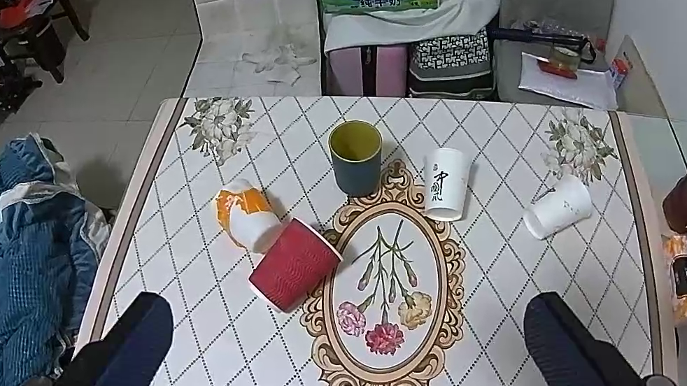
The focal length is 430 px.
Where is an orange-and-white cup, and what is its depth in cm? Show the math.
Position in the image: (244, 214)
Edge pixels: (227, 233), (267, 200)
Apparent size = sqrt((267 - 227)^2 + (233 - 200)^2) = 52 px
True size ≈ 7.4 cm
Distance from the camera = focal length * true size / apparent size = 430 * 7.4 / 52 = 61.2 cm
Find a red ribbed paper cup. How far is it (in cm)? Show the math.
Position in the image: (294, 264)
Edge pixels: (269, 248), (315, 285)
Apparent size = sqrt((315 - 269)^2 + (285 - 248)^2) = 59 px
True size ≈ 7.6 cm
Distance from the camera = focal length * true size / apparent size = 430 * 7.6 / 59 = 55.4 cm
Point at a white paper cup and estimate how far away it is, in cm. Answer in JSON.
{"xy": [567, 204], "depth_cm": 55.8}
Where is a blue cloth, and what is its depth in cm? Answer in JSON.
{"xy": [7, 293], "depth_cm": 79.8}
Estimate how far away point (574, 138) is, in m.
0.698
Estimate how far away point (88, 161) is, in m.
1.688
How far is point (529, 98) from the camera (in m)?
1.130
